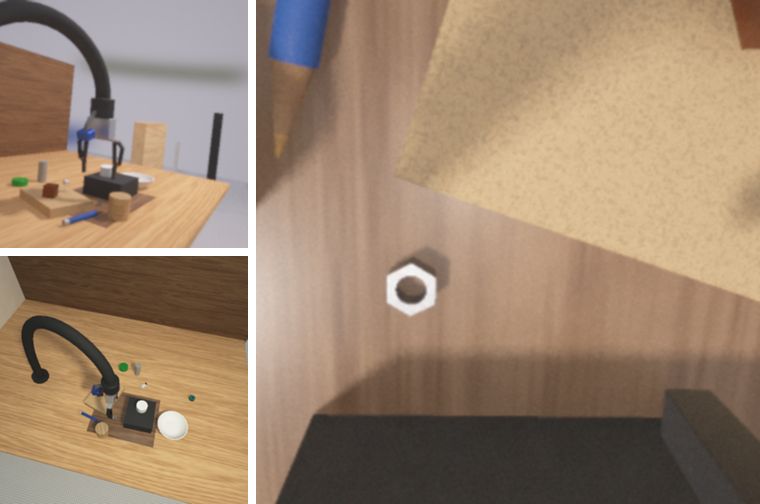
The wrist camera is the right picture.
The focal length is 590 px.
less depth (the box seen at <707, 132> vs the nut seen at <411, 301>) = box
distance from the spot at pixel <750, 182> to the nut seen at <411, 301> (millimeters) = 112
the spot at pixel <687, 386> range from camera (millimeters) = 227
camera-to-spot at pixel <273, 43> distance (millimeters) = 167
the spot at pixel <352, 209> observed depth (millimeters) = 197
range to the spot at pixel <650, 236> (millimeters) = 180
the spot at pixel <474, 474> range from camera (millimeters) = 193
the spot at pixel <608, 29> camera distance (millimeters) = 161
